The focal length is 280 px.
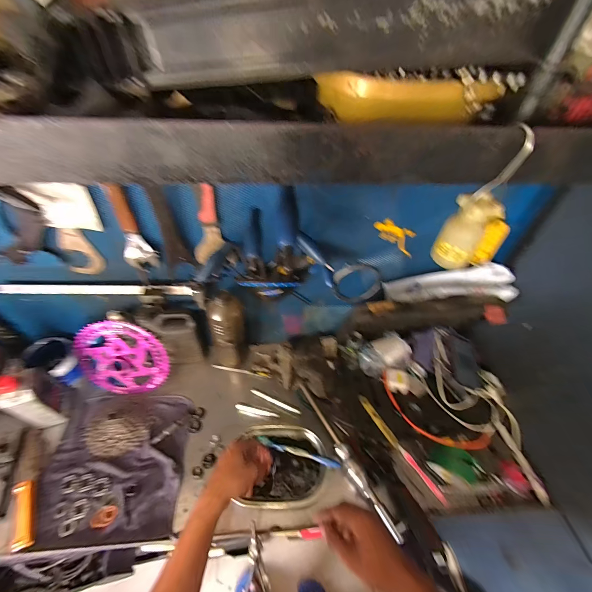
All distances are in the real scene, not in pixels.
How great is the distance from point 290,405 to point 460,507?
1.300 feet

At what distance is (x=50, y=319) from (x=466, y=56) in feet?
2.922

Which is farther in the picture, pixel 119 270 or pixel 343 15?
pixel 119 270

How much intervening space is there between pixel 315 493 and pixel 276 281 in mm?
440

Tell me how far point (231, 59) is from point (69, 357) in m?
0.726

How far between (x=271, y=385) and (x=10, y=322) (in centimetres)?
65.4

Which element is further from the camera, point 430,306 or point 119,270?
point 430,306

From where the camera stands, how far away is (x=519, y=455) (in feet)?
2.063

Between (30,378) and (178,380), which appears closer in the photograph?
(30,378)

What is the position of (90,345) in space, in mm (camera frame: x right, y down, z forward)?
(-477, 114, 657)

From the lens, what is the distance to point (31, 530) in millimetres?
517

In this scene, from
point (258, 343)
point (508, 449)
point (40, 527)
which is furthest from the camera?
point (258, 343)

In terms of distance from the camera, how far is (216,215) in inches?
20.50

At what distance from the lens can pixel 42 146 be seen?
0.222m

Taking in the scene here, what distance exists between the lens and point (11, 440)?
2.086 feet

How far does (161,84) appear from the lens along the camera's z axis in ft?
0.863

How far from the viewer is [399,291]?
0.658 metres

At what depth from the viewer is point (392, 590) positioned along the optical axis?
1.205ft

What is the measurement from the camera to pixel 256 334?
791mm

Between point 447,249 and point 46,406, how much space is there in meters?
0.797

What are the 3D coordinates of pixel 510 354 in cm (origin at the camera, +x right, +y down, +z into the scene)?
(47.8, 13.1, 63.3)

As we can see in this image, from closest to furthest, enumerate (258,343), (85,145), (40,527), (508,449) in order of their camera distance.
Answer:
(85,145) < (40,527) < (508,449) < (258,343)

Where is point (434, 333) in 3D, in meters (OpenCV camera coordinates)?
(0.357, 0.095, 0.730)
